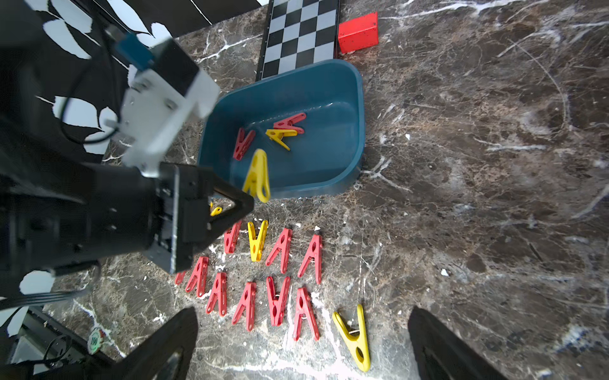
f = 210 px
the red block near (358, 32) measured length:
58 mm.
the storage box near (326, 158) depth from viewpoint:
314 mm.
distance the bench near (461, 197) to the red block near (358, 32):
264 mm.
